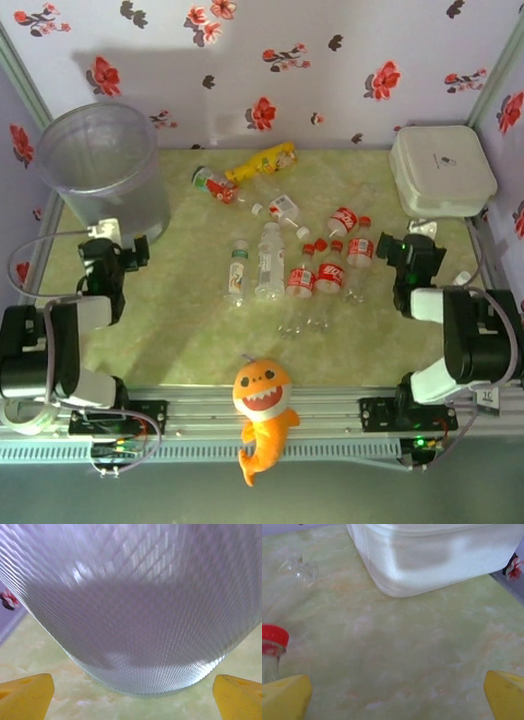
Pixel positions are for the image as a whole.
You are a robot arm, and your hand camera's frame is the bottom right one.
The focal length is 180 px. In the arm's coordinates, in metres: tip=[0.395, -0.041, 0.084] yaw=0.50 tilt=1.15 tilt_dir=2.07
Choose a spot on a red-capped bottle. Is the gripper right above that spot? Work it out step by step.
Red-capped bottle: pixel (267, 639)
Where the gripper would land: (398, 711)
Offset right in the picture ≈ -0.110 m
Offset up in the picture ≈ 0.047 m
Picture right, in the arm's axes = (cos(yaw), sin(yaw)) = (cos(0.50), sin(0.50)) = (0.878, 0.479)
Picture up, in the arm's axes = (-sin(yaw), cos(yaw)) = (-0.479, 0.878)
Move = offset right × picture right + offset up × picture up = -0.110 × (0.878, 0.479) + 0.047 × (-0.479, 0.878) = (-0.119, -0.011) m
Target = tip + move = (0.395, -0.041) + (-0.119, -0.011) = (0.276, -0.052) m
Length of the move = √((-0.119)² + (-0.011)²) = 0.120 m
Lined up (within 0.02 m)? 0.120 ≥ 0.02, so no
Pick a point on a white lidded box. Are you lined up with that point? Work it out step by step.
White lidded box: pixel (437, 545)
Where the gripper would land: (398, 711)
Offset right in the picture ≈ 0.046 m
Offset up in the picture ≈ 0.140 m
Picture right, in the arm's axes = (cos(yaw), sin(yaw)) = (cos(0.50), sin(0.50)) = (0.878, 0.479)
Picture up, in the arm's axes = (-sin(yaw), cos(yaw)) = (-0.479, 0.878)
Move = offset right × picture right + offset up × picture up = 0.046 × (0.878, 0.479) + 0.140 × (-0.479, 0.878) = (-0.027, 0.145) m
Target = tip + move = (0.395, -0.041) + (-0.027, 0.145) = (0.368, 0.104) m
Length of the move = √((-0.027)² + 0.145²) = 0.147 m
Lined up (within 0.02 m)? 0.147 ≥ 0.02, so no
